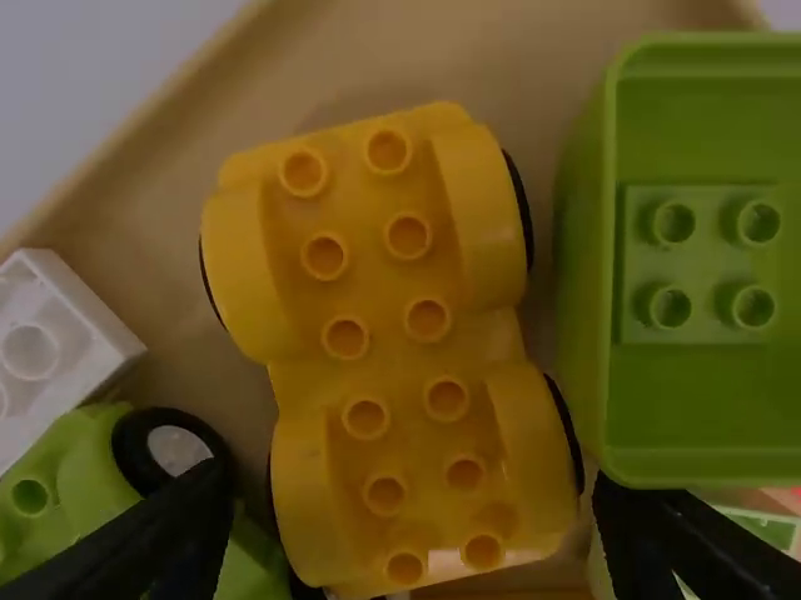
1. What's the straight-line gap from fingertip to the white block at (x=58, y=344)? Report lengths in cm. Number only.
8.3
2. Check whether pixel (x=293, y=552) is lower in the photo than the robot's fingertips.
yes
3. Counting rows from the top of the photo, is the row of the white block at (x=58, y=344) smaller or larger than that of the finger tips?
smaller
